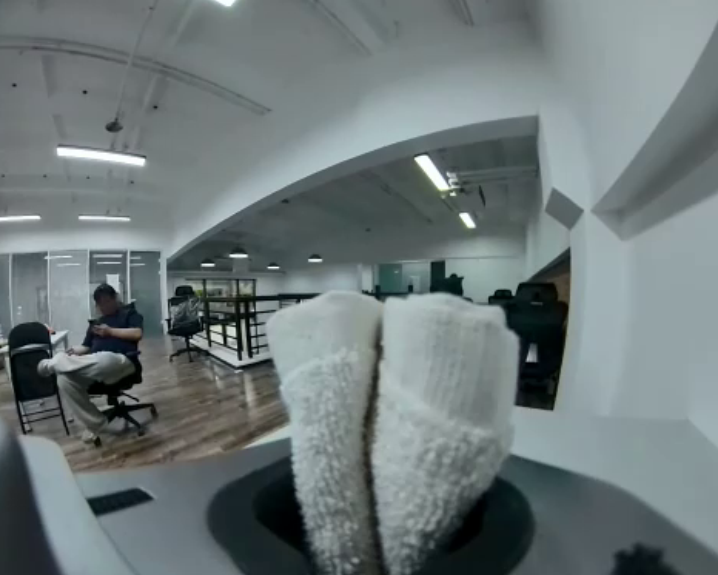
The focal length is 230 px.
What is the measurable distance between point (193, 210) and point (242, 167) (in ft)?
6.882

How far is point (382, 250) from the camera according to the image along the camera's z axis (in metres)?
4.924

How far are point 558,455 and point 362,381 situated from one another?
512mm

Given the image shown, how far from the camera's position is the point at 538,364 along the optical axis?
1535mm

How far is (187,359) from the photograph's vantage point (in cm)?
337.1

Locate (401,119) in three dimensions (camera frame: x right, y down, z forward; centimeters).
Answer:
(29.9, -129.3, 159.5)

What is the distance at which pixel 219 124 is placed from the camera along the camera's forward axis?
295.3 cm

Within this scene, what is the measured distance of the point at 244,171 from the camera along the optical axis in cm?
298.0

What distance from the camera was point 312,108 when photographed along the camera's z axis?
2207 millimetres

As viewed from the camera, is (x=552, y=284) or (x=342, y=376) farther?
(x=552, y=284)

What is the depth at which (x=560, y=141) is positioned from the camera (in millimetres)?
900

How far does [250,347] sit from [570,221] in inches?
151.18

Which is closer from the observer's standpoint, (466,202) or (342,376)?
(342,376)

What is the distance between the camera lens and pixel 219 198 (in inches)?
135.55

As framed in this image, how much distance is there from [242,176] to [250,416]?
9.879 ft

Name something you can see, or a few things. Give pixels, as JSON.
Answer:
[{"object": "person", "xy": [104, 344]}, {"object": "cloth", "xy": [396, 398]}]

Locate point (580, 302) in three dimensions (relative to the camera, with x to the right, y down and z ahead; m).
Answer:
(1.164, 0.047, 0.930)

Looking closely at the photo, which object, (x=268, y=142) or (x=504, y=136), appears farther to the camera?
(x=268, y=142)
